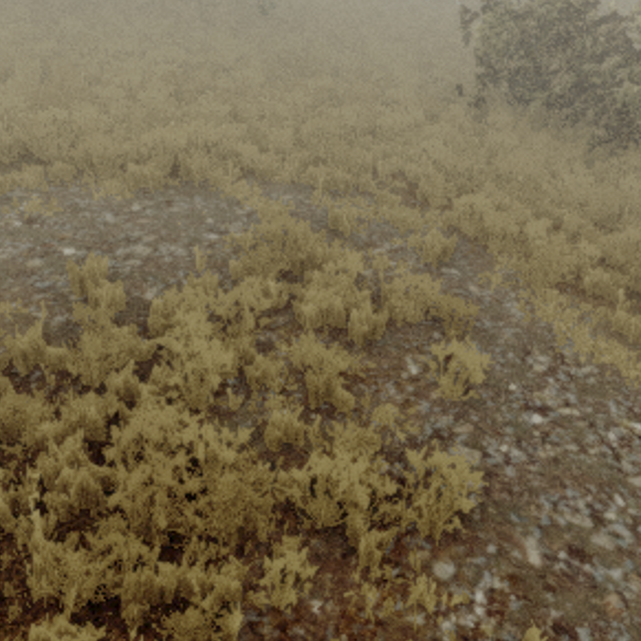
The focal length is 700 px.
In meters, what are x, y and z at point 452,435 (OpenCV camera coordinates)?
(1.27, 1.05, 6.71)

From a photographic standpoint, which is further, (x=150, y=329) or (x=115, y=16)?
(x=115, y=16)

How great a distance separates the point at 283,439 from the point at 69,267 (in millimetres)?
3303

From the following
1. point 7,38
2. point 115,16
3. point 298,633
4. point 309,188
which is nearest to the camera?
point 298,633

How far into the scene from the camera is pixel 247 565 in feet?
17.6

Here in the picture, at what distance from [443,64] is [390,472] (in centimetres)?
1549

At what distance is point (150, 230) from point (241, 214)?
1.36m

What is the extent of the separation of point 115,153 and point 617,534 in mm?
8687

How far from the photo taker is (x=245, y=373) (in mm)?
7003

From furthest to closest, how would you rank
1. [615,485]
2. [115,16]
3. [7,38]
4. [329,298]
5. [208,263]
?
[115,16] > [7,38] > [208,263] > [329,298] > [615,485]

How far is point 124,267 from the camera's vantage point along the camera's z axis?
8.81 metres

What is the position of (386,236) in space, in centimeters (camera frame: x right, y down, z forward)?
(100, -126, 1025)

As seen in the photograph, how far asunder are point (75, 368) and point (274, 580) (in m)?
2.74

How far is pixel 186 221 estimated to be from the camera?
10041 millimetres

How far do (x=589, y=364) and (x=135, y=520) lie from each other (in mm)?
5123

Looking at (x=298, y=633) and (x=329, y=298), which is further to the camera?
(x=329, y=298)

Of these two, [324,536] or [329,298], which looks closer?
[324,536]

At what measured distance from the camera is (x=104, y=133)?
37.5ft

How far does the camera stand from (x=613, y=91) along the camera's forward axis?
13.9 meters

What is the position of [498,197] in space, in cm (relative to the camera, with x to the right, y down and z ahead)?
(293, -203, 1112)

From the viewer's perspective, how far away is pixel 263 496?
19.4 ft

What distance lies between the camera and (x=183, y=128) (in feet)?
37.7

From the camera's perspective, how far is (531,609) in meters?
5.21
